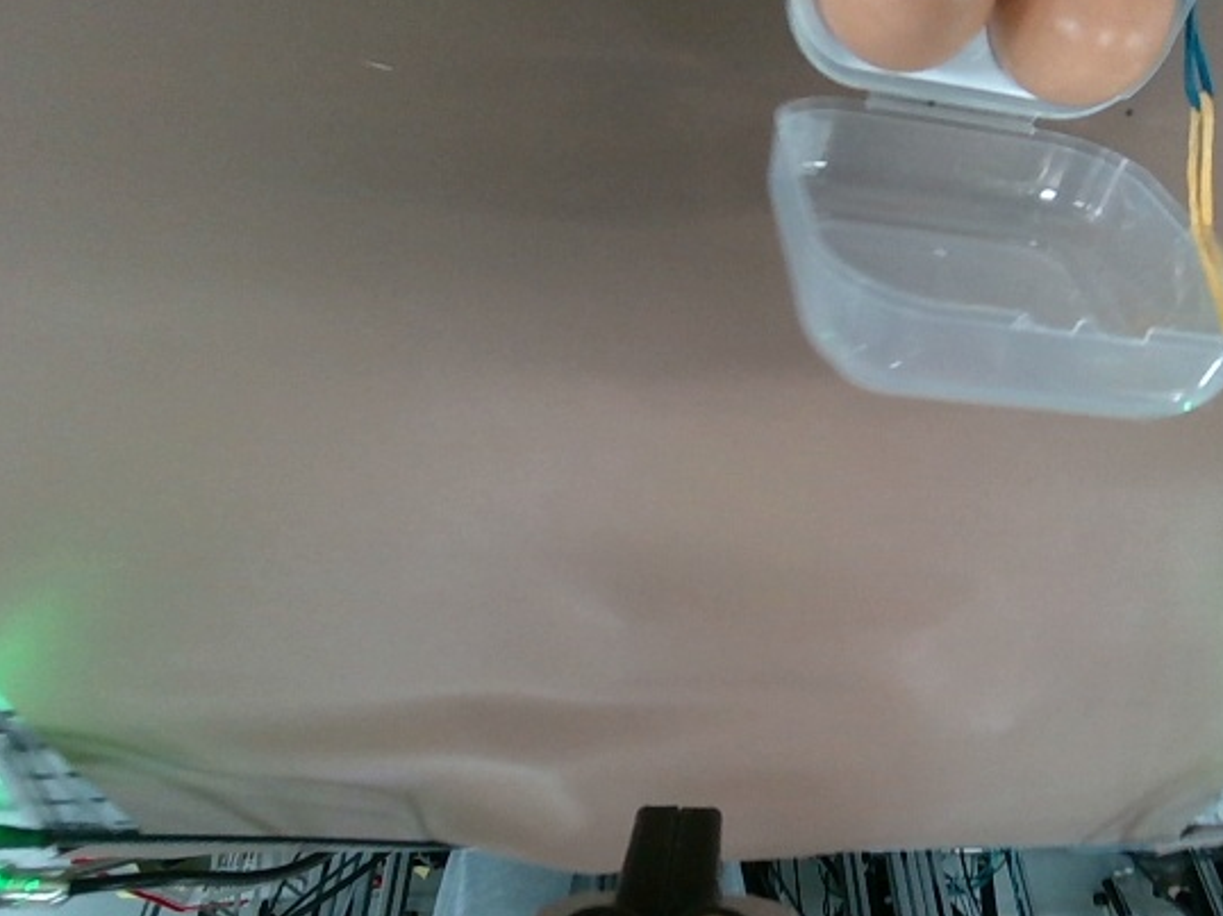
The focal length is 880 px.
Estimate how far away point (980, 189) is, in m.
0.260
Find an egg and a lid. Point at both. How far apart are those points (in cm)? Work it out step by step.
Egg: pixel (903, 21), depth ≈ 19.8 cm
Lid: pixel (980, 260), depth ≈ 25.7 cm
Gap in the image plane ≈ 5.0 cm
Depth gap = 25.7 − 19.8 = 5.9 cm
Straight-line distance = √(gap in the image plane² + depth gap²) = √(5.0² + 5.9²) = 7.7 cm
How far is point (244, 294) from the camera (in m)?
0.291
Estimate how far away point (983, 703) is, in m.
0.561
